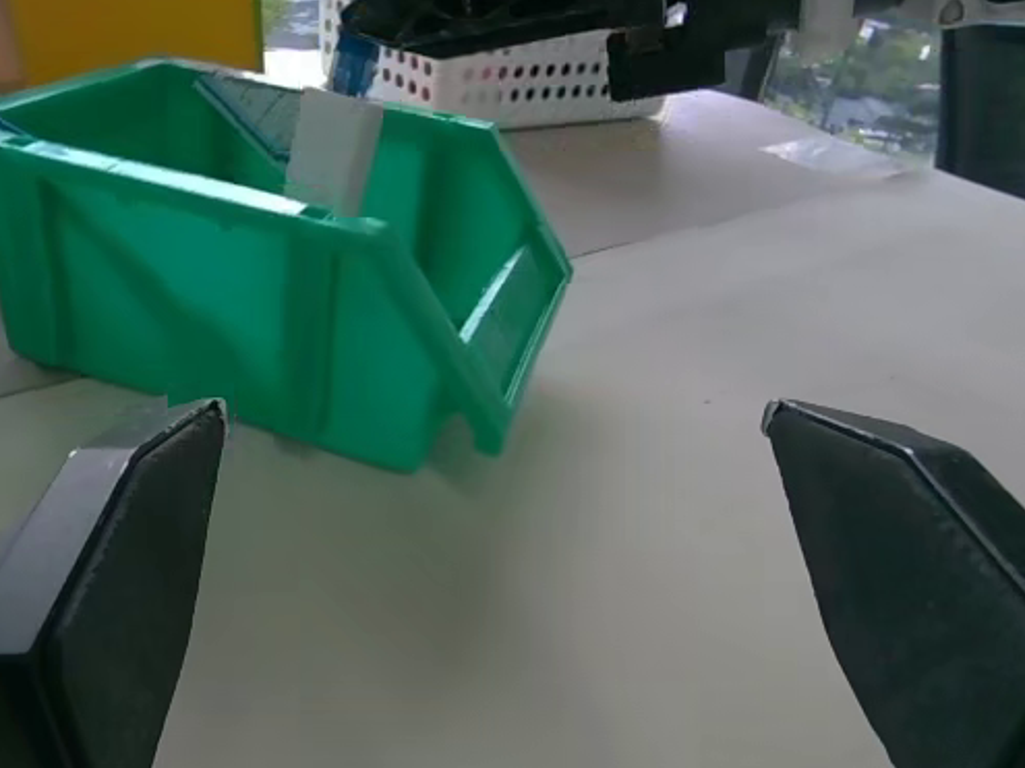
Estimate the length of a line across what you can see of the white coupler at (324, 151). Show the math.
Actual span: about 2.3 cm
Opposite edges: (292, 144), (373, 163)
Apparent span = sqrt((373 - 292)^2 + (163 - 144)^2) = 83 px
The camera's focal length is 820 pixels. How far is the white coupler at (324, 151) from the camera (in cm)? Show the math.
Distance = focal length * actual span / apparent span = 820 * 2.3 / 83 = 22.7 cm
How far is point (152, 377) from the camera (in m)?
0.255
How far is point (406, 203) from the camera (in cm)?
29.2
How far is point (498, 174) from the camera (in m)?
0.276
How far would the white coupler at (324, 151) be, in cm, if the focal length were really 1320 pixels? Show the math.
Distance = focal length * actual span / apparent span = 1320 * 2.3 / 83 = 36.6 cm
